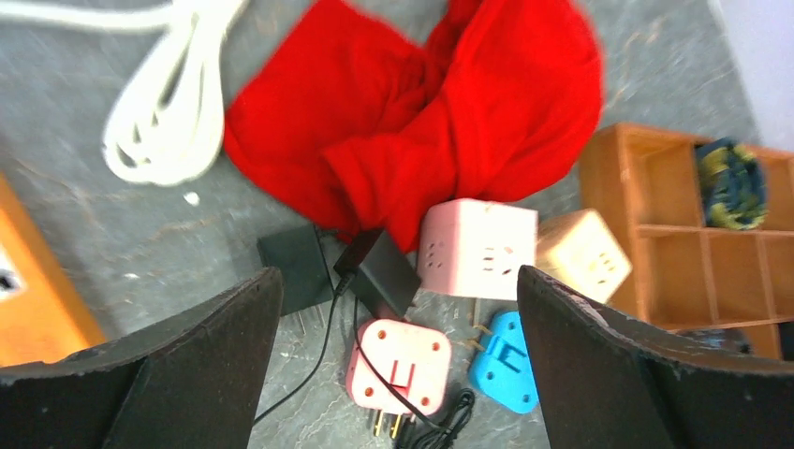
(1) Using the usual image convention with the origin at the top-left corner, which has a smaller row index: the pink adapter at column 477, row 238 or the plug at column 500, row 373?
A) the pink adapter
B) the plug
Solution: A
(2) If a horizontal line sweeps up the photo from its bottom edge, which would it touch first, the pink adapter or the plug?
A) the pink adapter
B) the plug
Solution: B
